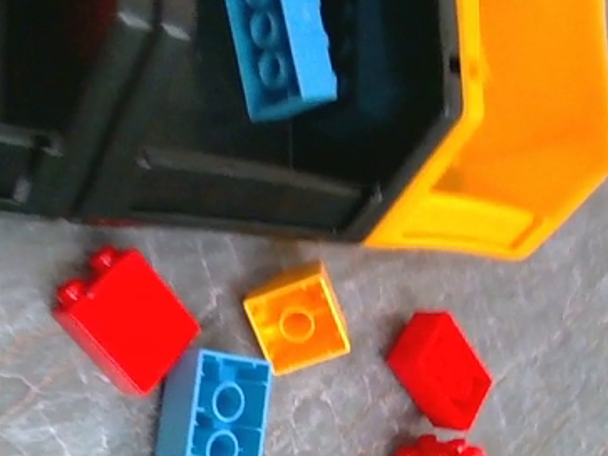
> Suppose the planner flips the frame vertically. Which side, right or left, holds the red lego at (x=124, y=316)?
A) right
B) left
B
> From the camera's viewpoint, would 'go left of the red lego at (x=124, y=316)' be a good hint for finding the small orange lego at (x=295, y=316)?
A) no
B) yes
A
